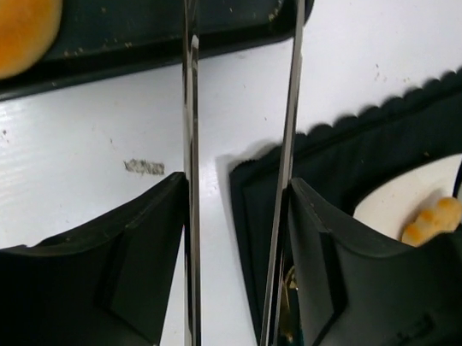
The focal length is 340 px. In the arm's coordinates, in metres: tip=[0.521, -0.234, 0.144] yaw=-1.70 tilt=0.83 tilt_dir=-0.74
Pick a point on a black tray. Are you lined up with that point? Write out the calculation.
Black tray: at (122, 21)
Where the gripper would land if lowered straight down: (154, 133)
Error right in the picture ~ -0.018 m
Error up in the picture ~ 0.078 m
Picture right, in the arm's axes = (cos(yaw), sin(yaw)) = (cos(-1.70), sin(-1.70)) = (-0.129, -0.992)
Picture up, in the arm's axes = (-sin(yaw), cos(yaw)) = (0.992, -0.129)
Move = error right * picture right + error up * picture up = -0.018 * (-0.129, -0.992) + 0.078 * (0.992, -0.129) = (0.080, 0.008) m
New position = tip + move = (0.521, -0.234) + (0.080, 0.008) = (0.601, -0.226) m
Length of the move = sqrt(0.080**2 + 0.008**2) = 0.080 m
Lined up (within 0.02 m)? 0.080 >= 0.02, so no
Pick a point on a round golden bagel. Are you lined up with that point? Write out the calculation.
Round golden bagel: at (15, 25)
Where the gripper would land if lowered straight down: (154, 133)
Error right in the picture ~ -0.077 m
Error up in the picture ~ 0.070 m
Picture right, in the arm's axes = (cos(yaw), sin(yaw)) = (cos(-1.70), sin(-1.70)) = (-0.129, -0.992)
Picture up, in the arm's axes = (-sin(yaw), cos(yaw)) = (0.992, -0.129)
Move = error right * picture right + error up * picture up = -0.077 * (-0.129, -0.992) + 0.070 * (0.992, -0.129) = (0.079, 0.067) m
New position = tip + move = (0.521, -0.234) + (0.079, 0.067) = (0.600, -0.167) m
Length of the move = sqrt(0.079**2 + 0.067**2) = 0.104 m
Lined up (within 0.02 m)? 0.104 >= 0.02, so no
